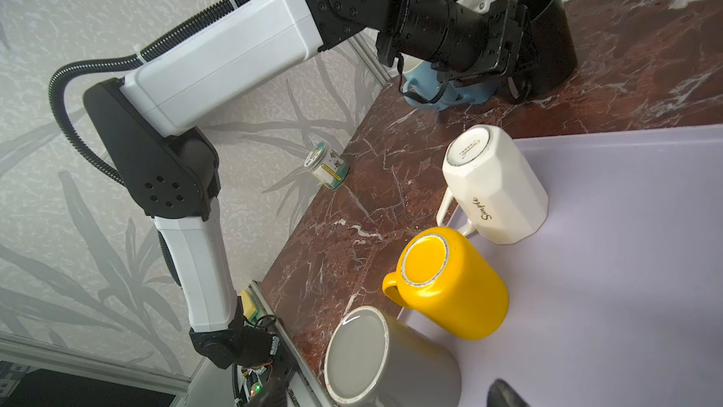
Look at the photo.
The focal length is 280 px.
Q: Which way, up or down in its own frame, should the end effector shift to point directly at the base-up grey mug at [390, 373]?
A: It's down.
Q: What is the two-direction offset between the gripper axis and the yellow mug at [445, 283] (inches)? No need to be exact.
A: It's 2 inches right and 2 inches down in the gripper's frame.
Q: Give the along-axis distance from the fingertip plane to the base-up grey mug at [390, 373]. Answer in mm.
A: Something like 82 millimetres.
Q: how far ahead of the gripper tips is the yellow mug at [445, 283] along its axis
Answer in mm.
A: 126 millimetres more.
